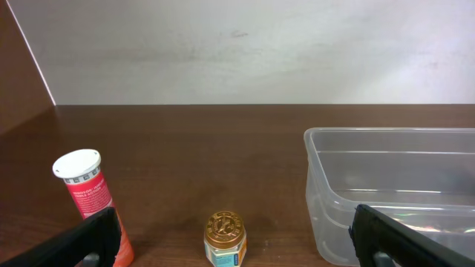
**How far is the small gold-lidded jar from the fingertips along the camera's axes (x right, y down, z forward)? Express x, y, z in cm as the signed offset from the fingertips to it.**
[-1.2, 6.2, 14.3]

